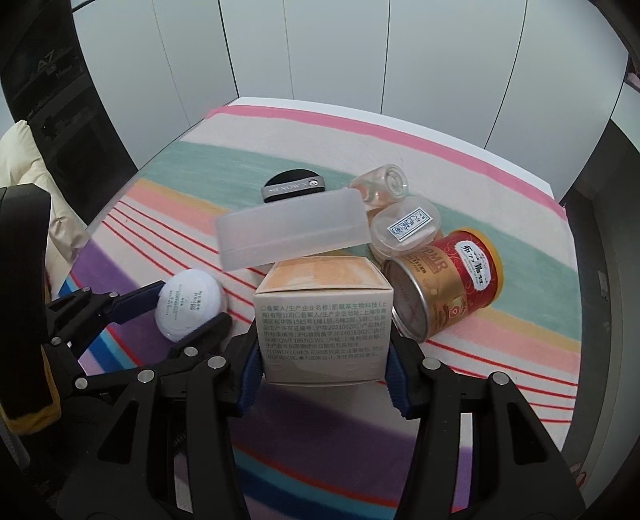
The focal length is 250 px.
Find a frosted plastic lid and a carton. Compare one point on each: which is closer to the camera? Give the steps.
Frosted plastic lid: pixel (319, 223), depth: about 11.2 cm
Carton: pixel (323, 311), depth: about 8.7 cm
Compare the depths: 8.7 < 11.2
Closer: carton
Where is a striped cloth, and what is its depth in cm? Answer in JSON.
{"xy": [323, 454], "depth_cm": 11.3}
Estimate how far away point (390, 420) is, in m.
0.12
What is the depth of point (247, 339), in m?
0.09
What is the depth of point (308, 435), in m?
0.12
